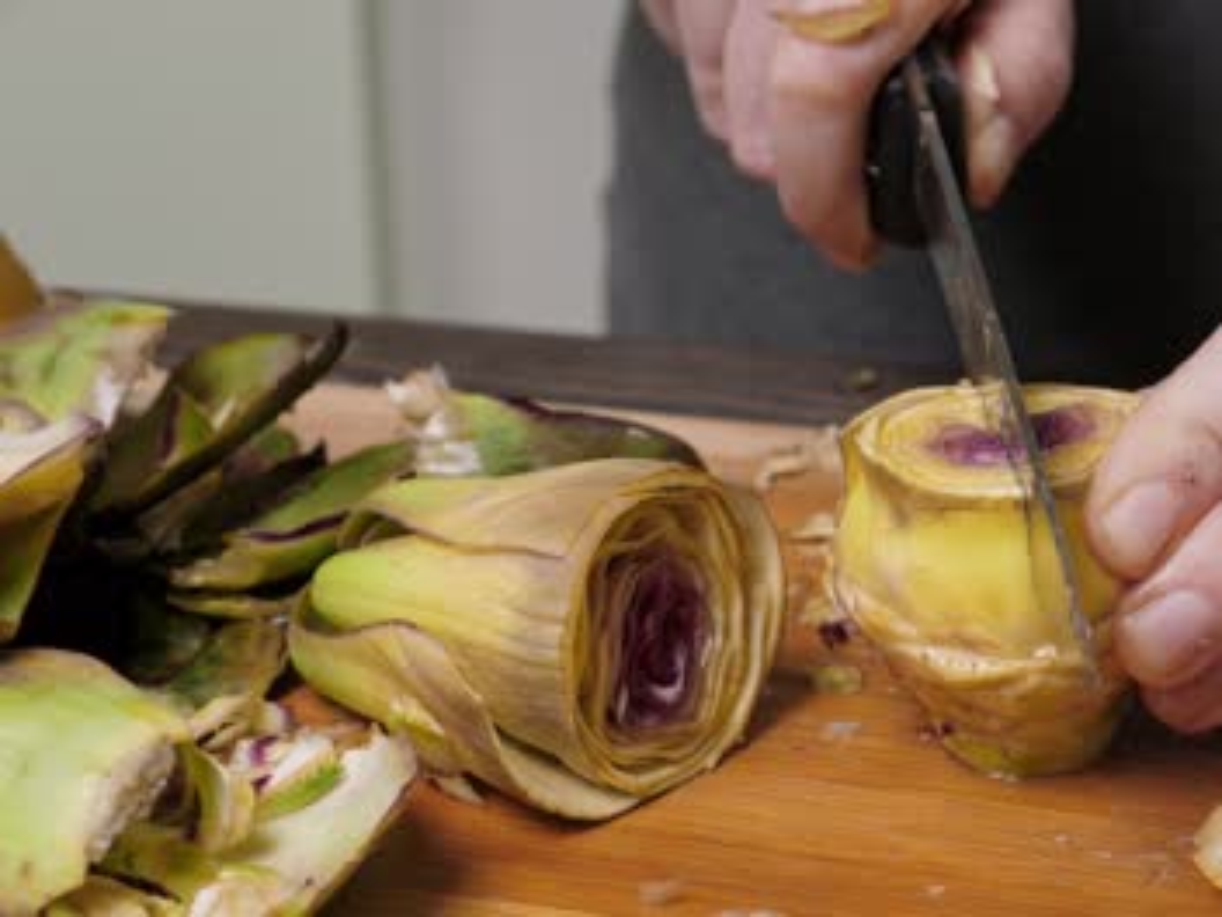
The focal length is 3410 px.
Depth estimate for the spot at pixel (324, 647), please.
approximately 54.1 cm
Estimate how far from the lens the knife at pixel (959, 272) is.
approximately 54.5 cm
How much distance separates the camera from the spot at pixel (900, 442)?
approximately 52.5 cm
